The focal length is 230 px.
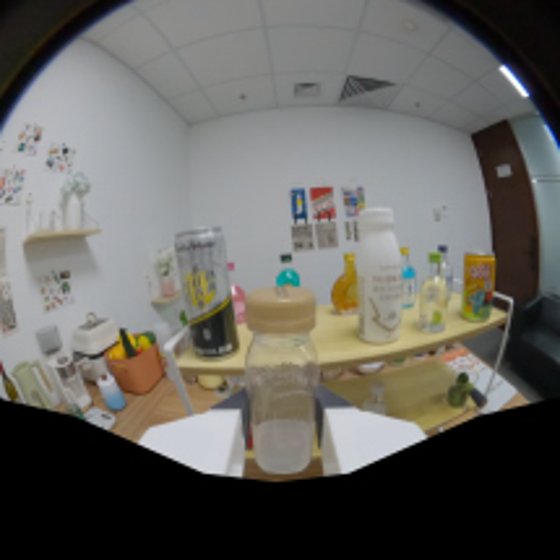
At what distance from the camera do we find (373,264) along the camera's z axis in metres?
0.22

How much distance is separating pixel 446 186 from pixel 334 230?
1.49 metres

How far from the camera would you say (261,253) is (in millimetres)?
2049

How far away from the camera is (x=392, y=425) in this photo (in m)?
0.07

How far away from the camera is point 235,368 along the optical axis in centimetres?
22.3

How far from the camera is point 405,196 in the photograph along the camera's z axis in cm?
189.7

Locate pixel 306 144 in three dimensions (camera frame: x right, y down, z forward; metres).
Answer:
(0.250, -1.277, 1.866)

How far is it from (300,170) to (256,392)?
6.908 ft

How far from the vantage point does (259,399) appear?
0.331 feet

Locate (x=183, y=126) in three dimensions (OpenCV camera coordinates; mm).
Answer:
(-958, -1539, 1732)

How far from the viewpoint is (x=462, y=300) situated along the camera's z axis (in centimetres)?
24.5

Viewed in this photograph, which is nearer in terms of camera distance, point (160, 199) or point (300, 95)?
point (160, 199)

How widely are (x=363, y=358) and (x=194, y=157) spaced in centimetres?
234.8

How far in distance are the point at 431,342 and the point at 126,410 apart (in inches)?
31.82

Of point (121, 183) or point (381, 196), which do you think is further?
point (381, 196)

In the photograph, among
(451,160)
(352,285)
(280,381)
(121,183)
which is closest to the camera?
(280,381)

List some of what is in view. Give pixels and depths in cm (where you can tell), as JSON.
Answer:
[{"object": "orange bottle", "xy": [345, 282], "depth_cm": 33.5}, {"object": "curved pale wooden shelf", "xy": [428, 339], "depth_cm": 21.5}, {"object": "tall black-and-silver can", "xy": [207, 295], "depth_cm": 22.1}, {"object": "white plastic bottle", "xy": [378, 277], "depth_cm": 21.7}, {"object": "yellow can", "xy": [477, 287]}, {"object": "tan cork-coloured lid", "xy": [282, 311], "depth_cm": 9.4}]

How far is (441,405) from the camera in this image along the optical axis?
27.3cm
